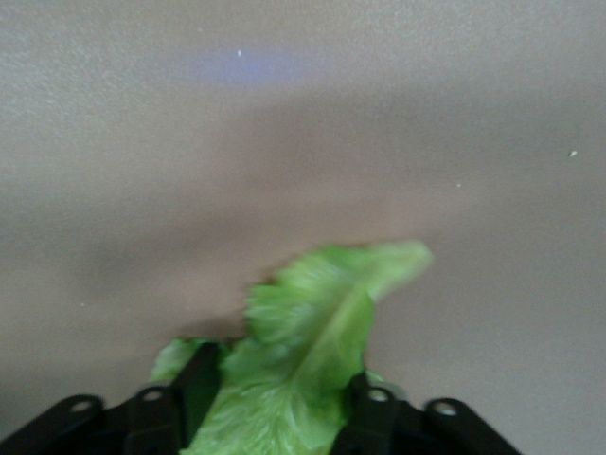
Q1. The surface at (69, 369) or the surface at (71, 34), farther from camera?
A1. surface at (69, 369)

Q2. The surface at (439, 297) or the surface at (354, 42), farther from camera?
A2. surface at (439, 297)

Q3. The surface at (565, 352) or the surface at (228, 314), farther from camera?
A3. surface at (565, 352)

Q4. Say the depth of the leaf at pixel (322, 303). In millimeters, please.
A4. 137

